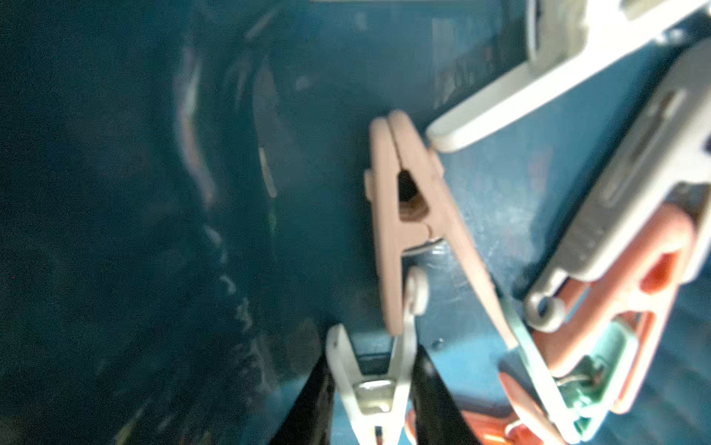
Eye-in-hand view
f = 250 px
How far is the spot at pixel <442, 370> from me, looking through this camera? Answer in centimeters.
About 9.5cm
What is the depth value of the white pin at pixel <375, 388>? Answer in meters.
About 0.090m
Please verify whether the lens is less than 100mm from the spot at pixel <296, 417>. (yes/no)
Yes
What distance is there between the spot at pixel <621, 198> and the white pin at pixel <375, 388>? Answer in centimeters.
About 9.1cm
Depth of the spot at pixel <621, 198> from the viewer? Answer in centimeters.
About 6.3cm
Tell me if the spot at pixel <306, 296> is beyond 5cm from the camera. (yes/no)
Yes
